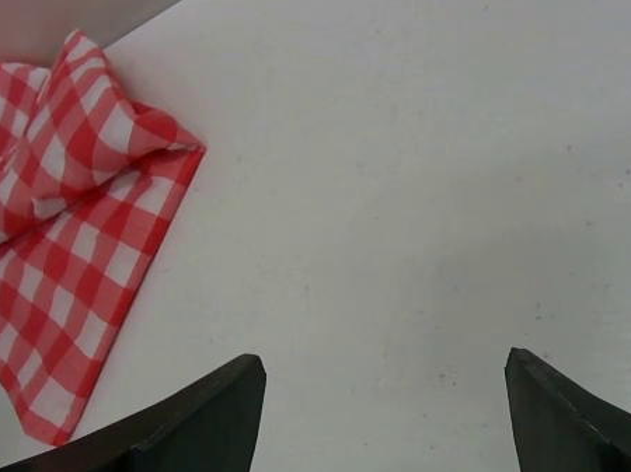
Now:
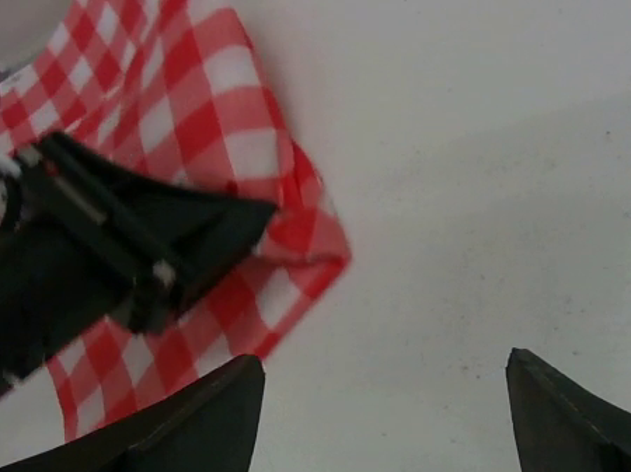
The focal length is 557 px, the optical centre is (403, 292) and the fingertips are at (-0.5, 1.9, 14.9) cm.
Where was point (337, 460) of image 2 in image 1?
[319, 471]
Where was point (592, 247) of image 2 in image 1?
[558, 254]
